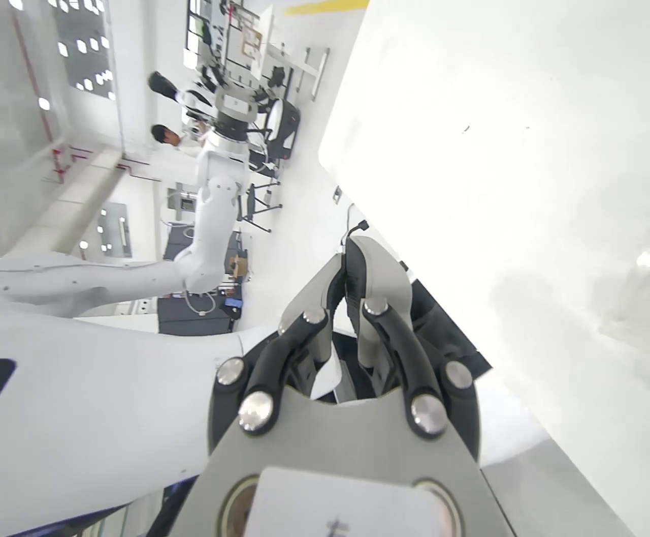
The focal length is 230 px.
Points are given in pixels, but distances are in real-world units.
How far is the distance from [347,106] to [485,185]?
0.46 meters

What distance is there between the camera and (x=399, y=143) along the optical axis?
1.371 ft

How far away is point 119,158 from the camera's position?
5.65 meters

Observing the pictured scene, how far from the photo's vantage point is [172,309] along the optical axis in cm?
435.2

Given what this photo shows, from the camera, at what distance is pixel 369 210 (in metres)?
0.48

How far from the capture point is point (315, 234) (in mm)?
2325

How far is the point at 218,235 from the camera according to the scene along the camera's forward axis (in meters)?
0.53

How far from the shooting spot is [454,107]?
330mm

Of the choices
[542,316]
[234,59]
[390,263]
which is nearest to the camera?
[390,263]

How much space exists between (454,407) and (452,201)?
0.31 meters

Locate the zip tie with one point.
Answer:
(363, 225)

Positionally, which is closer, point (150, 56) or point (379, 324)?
point (379, 324)

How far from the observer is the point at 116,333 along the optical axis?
34.5cm

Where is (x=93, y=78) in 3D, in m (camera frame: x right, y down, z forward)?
(-5.603, -3.860, 5.020)

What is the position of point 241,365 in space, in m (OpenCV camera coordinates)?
(-0.033, 0.036, 0.072)

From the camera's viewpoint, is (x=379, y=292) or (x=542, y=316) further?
(x=542, y=316)

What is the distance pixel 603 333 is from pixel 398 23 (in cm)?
59.2

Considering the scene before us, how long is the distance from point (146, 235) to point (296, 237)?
5384 millimetres
